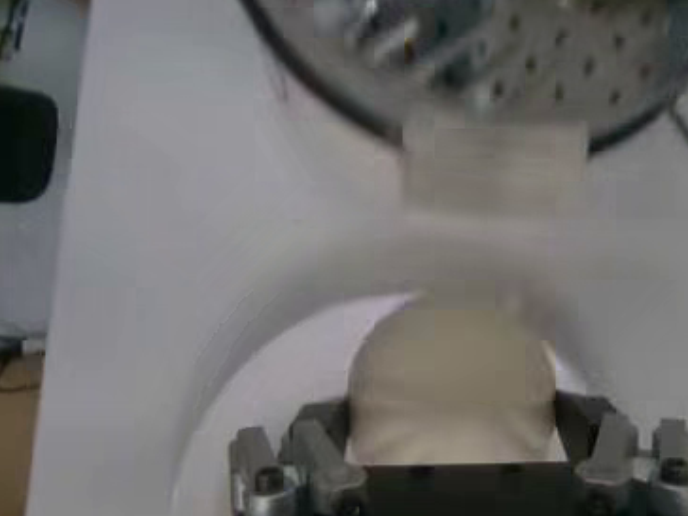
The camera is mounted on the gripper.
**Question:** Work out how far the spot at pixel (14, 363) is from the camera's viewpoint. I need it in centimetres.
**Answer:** 117.1 cm

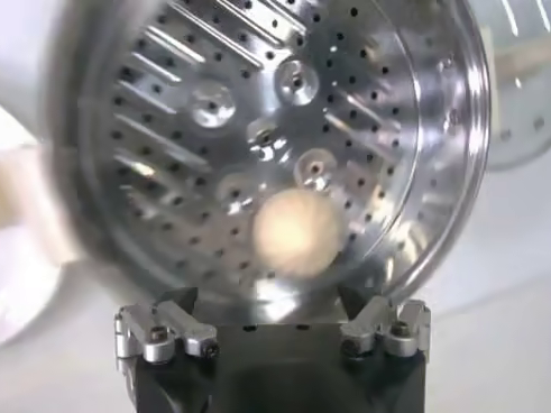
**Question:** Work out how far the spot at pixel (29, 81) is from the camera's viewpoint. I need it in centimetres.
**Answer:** 38.2 cm

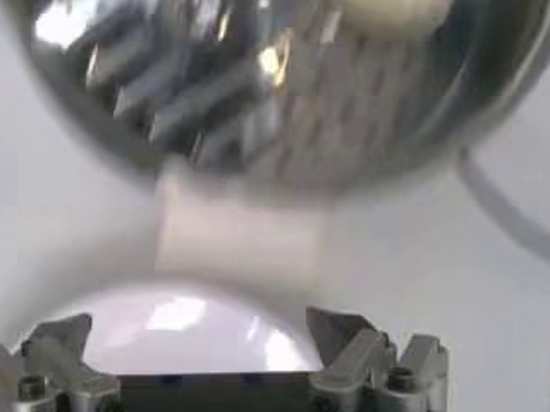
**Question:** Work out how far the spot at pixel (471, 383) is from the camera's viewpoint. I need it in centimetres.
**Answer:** 51.6 cm

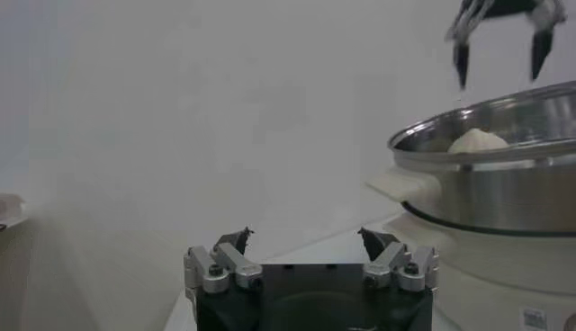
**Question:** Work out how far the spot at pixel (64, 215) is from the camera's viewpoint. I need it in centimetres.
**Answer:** 56.8 cm

